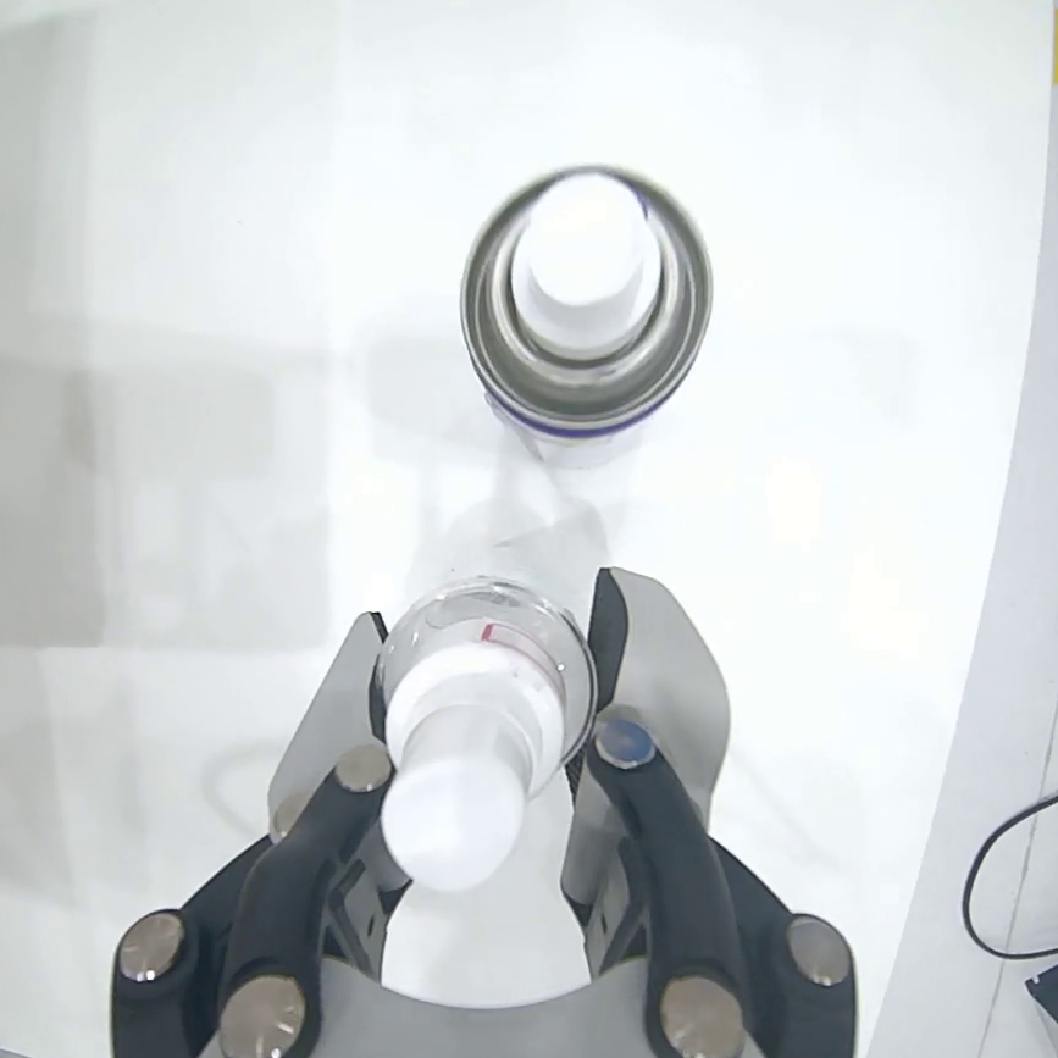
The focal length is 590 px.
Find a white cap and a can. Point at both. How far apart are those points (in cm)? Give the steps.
White cap: at (585, 258), depth ≈ 8.1 cm
Can: at (569, 405), depth ≈ 10.7 cm
Gap across the image ≈ 1.3 cm
Depth gap = 10.7 − 8.1 = 2.6 cm
Distance = √(gap across the image² + depth gap²) = √(1.3² + 2.6²) = 2.9 cm
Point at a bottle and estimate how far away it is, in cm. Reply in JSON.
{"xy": [487, 674], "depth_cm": 8.6}
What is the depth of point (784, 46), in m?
0.164
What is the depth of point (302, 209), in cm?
18.9
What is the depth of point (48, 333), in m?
0.207
